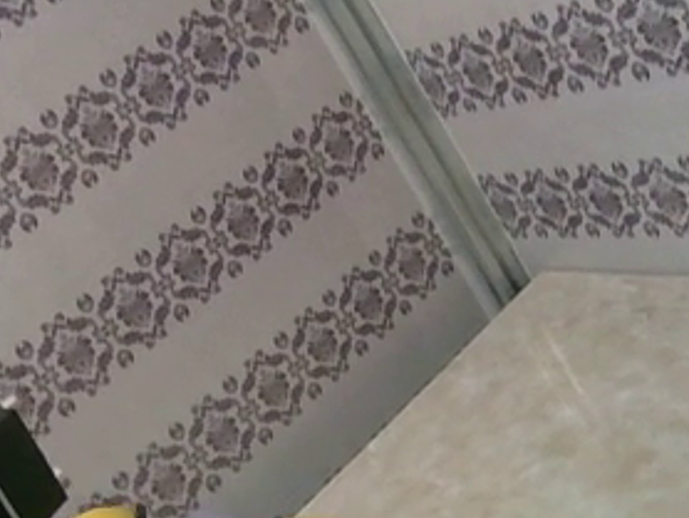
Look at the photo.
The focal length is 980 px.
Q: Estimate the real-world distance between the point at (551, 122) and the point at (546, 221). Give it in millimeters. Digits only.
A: 115
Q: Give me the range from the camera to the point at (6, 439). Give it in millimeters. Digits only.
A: 175
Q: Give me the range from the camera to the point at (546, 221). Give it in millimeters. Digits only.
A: 883
